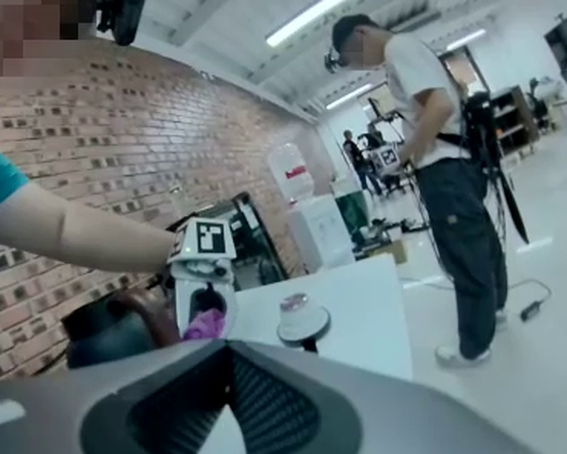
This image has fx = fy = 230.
[INFO] the spot at pixel (199, 138) z-depth: 1.52 m
[INFO] the spot at pixel (245, 40) depth from viewpoint: 2.35 m
[INFO] nearest pick (the spot at pixel (170, 77), the spot at pixel (276, 184)): the spot at pixel (170, 77)
